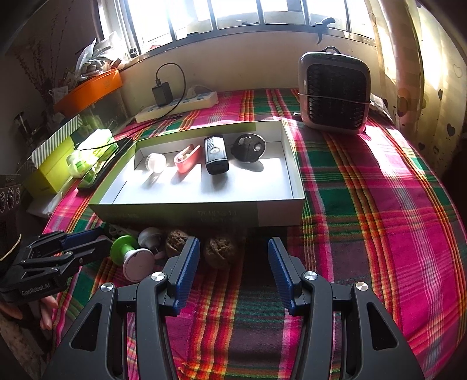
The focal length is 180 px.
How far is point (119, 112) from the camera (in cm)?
51.3
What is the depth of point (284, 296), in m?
0.076
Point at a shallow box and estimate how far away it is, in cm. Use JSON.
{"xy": [263, 193], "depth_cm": 18.7}
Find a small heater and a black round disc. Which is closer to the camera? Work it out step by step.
Small heater: pixel (334, 82), depth: about 18.9 cm
Black round disc: pixel (248, 148), depth: about 22.3 cm
Comparison: 18.9 < 22.3
Answer: small heater
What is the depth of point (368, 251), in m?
0.121
